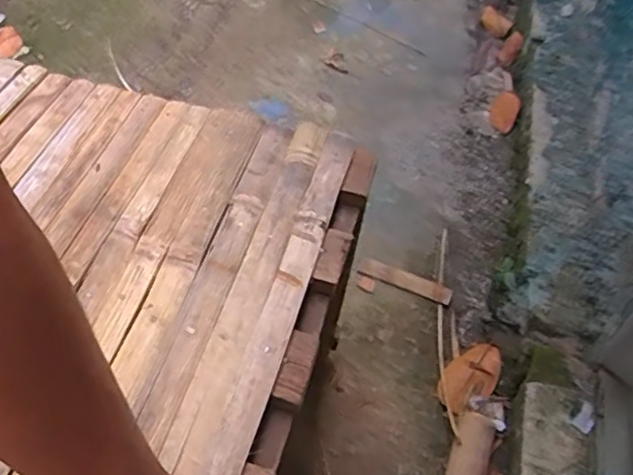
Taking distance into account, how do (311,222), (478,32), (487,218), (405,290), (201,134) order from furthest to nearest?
(478,32)
(487,218)
(405,290)
(201,134)
(311,222)

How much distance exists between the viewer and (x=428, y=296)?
1.033m

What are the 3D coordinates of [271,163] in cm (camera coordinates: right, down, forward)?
(-4.4, -7.0, 58.3)

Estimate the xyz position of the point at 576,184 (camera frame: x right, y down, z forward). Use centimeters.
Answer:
(42.7, -8.9, 106.1)

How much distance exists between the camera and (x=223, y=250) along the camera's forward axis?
51.8 centimetres

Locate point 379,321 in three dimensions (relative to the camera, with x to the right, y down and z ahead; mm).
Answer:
(100, 134, 1000)

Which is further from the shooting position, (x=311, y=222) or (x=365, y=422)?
(x=365, y=422)

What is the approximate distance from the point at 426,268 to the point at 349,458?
36.9 centimetres

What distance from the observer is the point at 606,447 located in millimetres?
782

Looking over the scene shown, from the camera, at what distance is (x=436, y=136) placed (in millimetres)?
1291

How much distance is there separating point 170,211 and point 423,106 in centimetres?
91.1

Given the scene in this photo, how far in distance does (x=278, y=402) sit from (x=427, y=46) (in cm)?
119.7

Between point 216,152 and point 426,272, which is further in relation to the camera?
point 426,272

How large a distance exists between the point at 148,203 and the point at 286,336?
18.3cm

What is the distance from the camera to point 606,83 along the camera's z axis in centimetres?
109.5

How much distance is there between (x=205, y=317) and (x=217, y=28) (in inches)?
44.80

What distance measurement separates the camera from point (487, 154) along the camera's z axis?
1270 mm

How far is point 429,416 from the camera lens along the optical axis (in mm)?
906

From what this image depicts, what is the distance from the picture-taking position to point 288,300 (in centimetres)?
48.6

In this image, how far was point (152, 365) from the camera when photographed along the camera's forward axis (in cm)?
44.9

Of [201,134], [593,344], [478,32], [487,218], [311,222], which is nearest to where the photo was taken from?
[311,222]

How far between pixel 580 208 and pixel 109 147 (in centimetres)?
75.3

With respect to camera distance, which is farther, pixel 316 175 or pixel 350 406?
pixel 350 406
